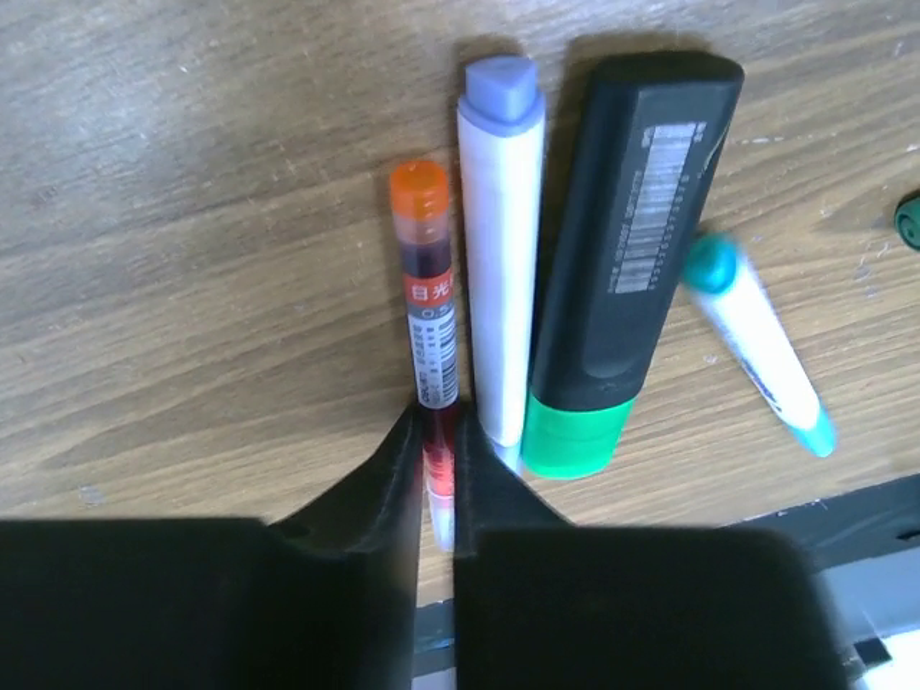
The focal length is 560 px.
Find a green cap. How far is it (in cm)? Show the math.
Location: (567, 444)
Edges: (524, 435), (617, 439)
Apparent size = √((617 - 524)² + (439 - 435)²) = 93 px
True size ≈ 2.4 cm
Distance from the camera = focal length × true size / apparent size = 560 × 2.4 / 93 = 14.5 cm
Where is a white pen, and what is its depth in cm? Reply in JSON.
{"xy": [503, 104], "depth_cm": 8.0}
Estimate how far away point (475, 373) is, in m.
0.133
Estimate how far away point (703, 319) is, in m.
0.139
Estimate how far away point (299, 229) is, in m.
0.098
